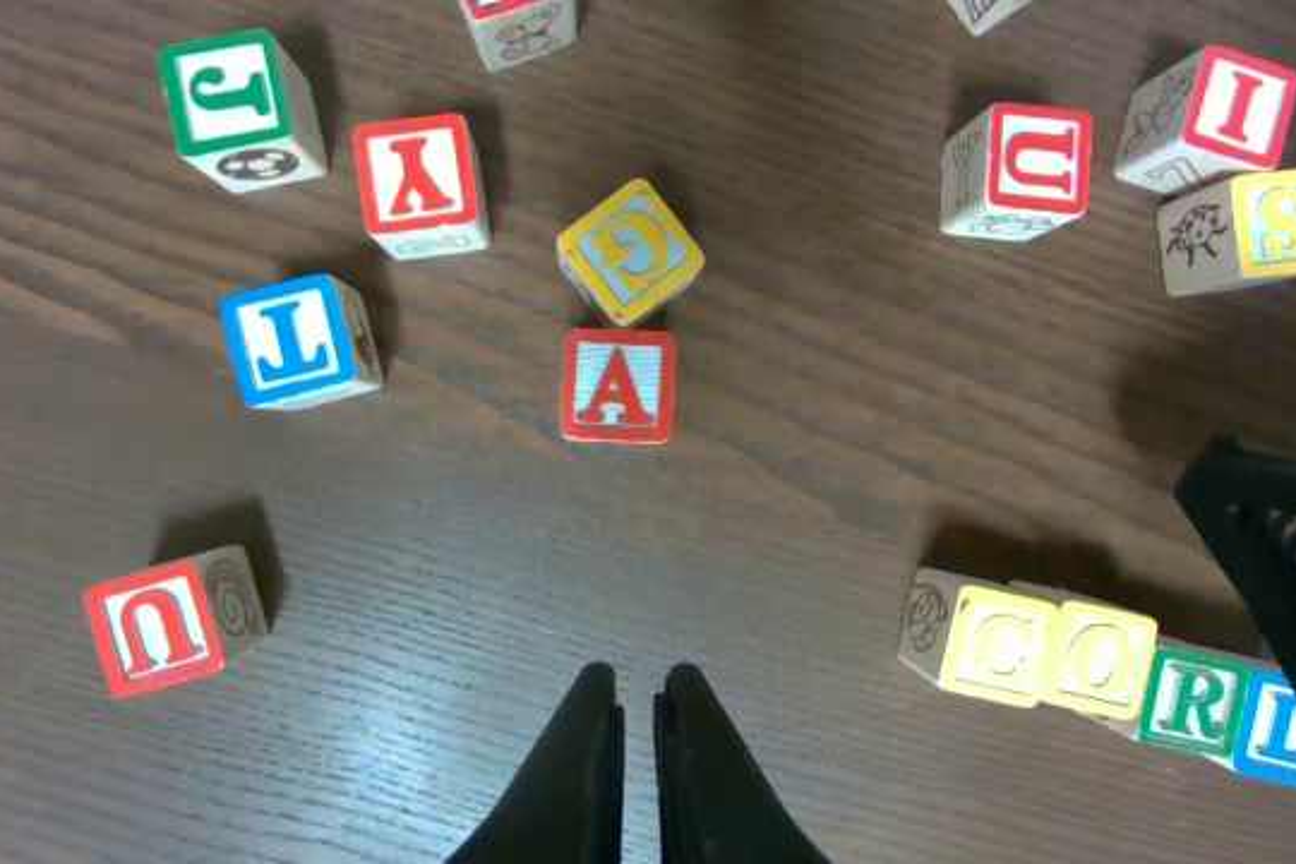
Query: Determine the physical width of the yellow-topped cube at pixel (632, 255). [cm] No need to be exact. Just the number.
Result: 3
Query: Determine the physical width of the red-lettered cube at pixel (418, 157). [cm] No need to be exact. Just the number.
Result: 3
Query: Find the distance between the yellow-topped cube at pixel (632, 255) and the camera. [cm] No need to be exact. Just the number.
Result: 21
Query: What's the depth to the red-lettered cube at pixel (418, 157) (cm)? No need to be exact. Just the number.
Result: 21
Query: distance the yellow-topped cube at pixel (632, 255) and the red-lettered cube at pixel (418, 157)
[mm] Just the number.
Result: 62
